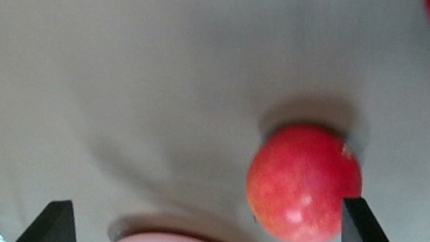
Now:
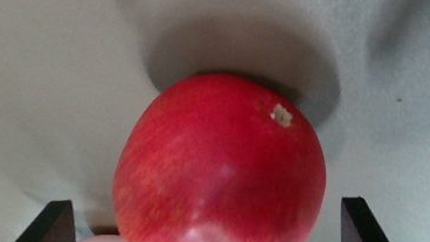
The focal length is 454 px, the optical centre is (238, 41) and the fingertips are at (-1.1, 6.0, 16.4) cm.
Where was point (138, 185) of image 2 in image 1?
[278, 184]
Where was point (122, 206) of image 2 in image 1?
[263, 194]
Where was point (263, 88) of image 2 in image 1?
[332, 131]
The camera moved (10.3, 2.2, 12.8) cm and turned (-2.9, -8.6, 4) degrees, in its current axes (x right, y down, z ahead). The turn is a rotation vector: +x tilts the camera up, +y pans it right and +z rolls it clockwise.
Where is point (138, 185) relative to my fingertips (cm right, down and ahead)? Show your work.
In image 1: (278, 184)
Lens distortion: small
Corrected for the turn = (278, 184) rotated by (2.9, 8.6, -4) degrees = (356, 157)
Shift in x = 356 - 138 = 218 px
Pixels from centre = 356 - 238 = 118 px
Depth = (focal length * move right - pixels from centre * move ahead) / shift = (454 * 10.3 - 118 * 12.8) / 218 = (4676.2 - 1510.4) / 218 = 3165.8 / 218 = 14.5 cm
Right of the camera = (x - centre x) * depth / focal length = (138 - 238) * 14.5 / 454 = -3.2 cm
Down from the camera = (y - centre y) * depth / focal length = (185 - 41) * 14.5 / 454 = 4.6 cm
From the fingertips = (right, down, depth) - fingertips = (-3.2, 4.6, 14.5) - (-1.1, 6.0, 16.4) = (-2.1, -1.4, -1.9) cm
Between the fingers? maybe
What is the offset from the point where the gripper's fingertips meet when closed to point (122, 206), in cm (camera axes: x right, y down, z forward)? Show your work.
In image 1: (263, 194)
Lens distortion: small
Corrected for the turn = (263, 194) rotated by (2.9, 8.6, -4) degrees = (341, 167)
Shift in x = 341 - 122 = 219 px
Pixels from centre = 341 - 238 = 103 px
Depth = (focal length * move right - pixels from centre * move ahead) / shift = (454 * 10.3 - 103 * 12.8) / 219 = (4676.2 - 1318.4) / 219 = 3357.8 / 219 = 15.3 cm
Right of the camera = (x - centre x) * depth / focal length = (122 - 238) * 15.3 / 454 = -3.9 cm
Down from the camera = (y - centre y) * depth / focal length = (206 - 41) * 15.3 / 454 = 5.6 cm
From the fingertips = (right, down, depth) - fingertips = (-3.9, 5.6, 15.3) - (-1.1, 6.0, 16.4) = (-2.8, -0.4, -1.1) cm
Between the fingers? maybe
